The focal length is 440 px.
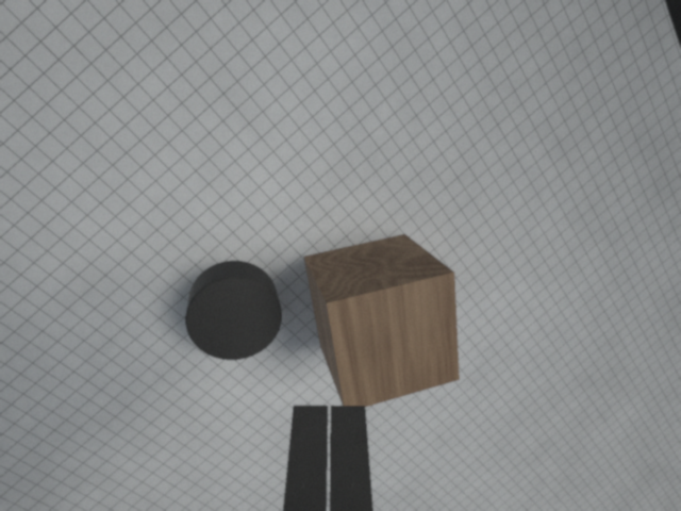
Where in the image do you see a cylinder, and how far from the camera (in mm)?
(233, 311), 212 mm

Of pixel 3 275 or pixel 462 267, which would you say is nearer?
pixel 3 275

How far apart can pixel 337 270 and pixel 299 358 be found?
73 millimetres

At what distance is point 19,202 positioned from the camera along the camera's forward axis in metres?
0.195

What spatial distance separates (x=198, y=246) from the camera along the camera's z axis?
0.723 feet

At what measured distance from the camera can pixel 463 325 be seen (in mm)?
278

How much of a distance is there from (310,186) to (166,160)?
6.9 centimetres

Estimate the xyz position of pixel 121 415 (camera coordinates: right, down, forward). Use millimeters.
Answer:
(-120, 88, 242)

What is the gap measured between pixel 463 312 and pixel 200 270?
0.159 m

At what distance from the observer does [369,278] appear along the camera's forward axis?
199 millimetres

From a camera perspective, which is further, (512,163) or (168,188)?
(512,163)

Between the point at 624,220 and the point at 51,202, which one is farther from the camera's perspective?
the point at 624,220

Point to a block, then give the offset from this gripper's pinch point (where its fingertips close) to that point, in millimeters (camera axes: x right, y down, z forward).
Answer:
(384, 318), offset (23, -23, 57)

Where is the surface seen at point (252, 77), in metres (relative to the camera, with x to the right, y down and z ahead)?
(-0.040, -0.081, 0.200)

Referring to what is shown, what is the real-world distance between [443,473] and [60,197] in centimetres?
29.8

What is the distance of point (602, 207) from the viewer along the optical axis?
27.3cm

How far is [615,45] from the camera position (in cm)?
23.9

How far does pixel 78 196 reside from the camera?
0.200 metres

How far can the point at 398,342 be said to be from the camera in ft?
0.650
